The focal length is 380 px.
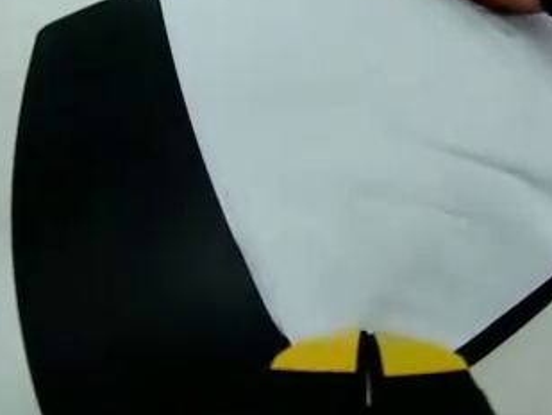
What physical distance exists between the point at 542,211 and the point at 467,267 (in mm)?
47

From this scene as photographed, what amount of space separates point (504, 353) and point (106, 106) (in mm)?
223

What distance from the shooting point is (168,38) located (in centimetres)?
21.6

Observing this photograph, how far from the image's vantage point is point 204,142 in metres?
0.172

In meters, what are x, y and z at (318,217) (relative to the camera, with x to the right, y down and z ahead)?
(0.017, 0.004, 0.147)

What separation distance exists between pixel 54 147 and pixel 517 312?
23.4 cm

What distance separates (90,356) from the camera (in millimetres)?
129

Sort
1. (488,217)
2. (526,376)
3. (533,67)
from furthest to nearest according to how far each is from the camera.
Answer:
(533,67) > (488,217) > (526,376)

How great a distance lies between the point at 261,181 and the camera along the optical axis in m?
0.158

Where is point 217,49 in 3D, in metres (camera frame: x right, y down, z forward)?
(-0.038, -0.090, 0.204)

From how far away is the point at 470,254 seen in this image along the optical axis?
13.1cm

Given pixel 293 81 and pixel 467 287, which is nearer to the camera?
pixel 467 287

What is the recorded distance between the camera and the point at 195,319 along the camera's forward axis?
13.4 centimetres

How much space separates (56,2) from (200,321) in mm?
313

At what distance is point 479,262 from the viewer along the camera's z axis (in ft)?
0.424

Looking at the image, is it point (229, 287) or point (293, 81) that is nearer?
point (229, 287)

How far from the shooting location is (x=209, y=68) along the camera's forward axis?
0.196 metres

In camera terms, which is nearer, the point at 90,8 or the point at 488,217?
the point at 488,217

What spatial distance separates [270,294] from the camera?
13.5 cm

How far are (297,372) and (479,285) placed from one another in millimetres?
80

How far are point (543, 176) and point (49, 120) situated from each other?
0.267 meters

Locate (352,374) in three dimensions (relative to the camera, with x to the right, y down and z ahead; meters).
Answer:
(0.017, 0.043, 0.088)

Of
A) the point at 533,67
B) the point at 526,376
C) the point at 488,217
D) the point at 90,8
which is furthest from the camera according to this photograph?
the point at 90,8
